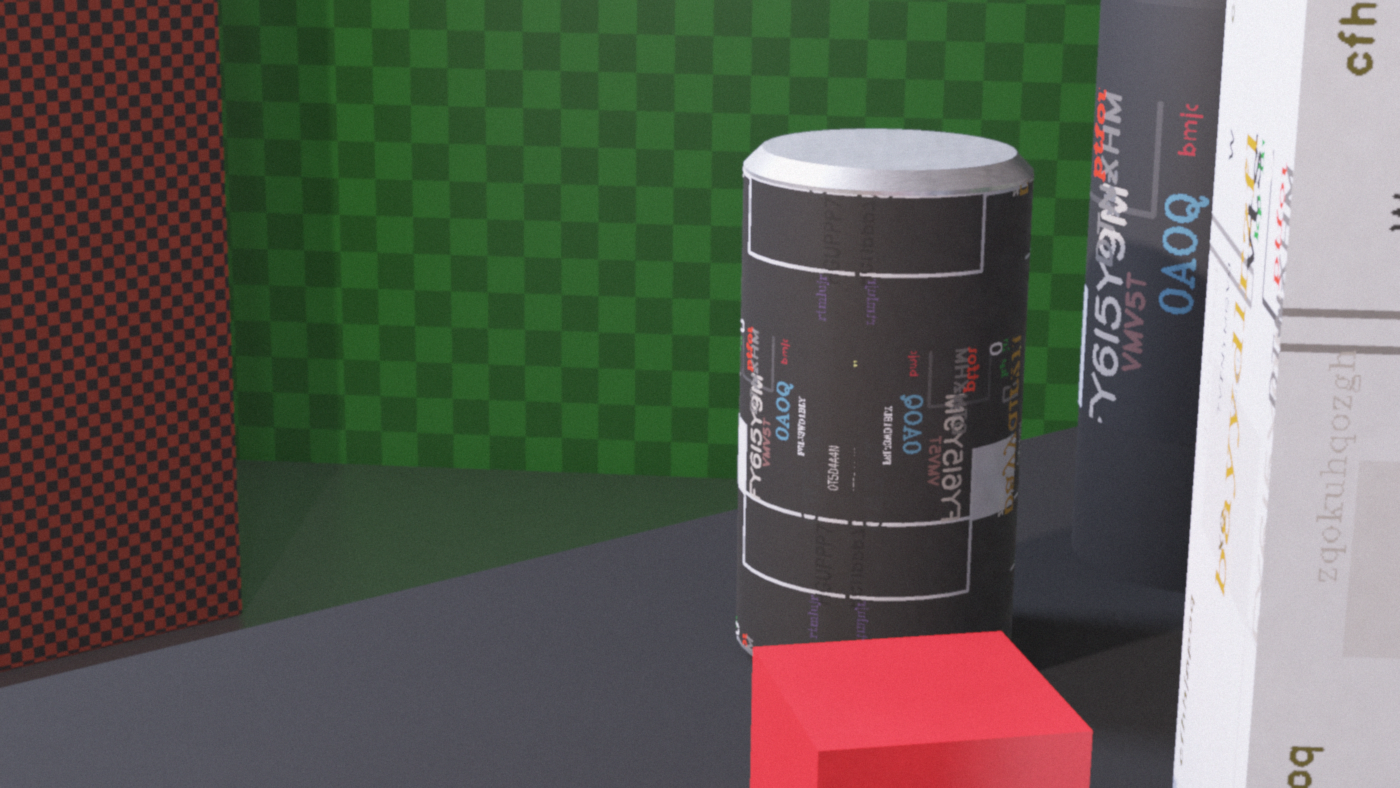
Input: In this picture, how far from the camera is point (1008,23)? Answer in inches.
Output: That's 142.7 inches.
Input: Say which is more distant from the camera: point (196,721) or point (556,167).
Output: Point (556,167) is further away.
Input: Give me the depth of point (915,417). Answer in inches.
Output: About 20.7 inches.
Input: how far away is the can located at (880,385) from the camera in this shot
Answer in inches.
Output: That's 20.6 inches.
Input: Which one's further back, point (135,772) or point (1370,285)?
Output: I'd go with point (135,772).
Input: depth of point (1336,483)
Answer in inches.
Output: That's 13.2 inches.
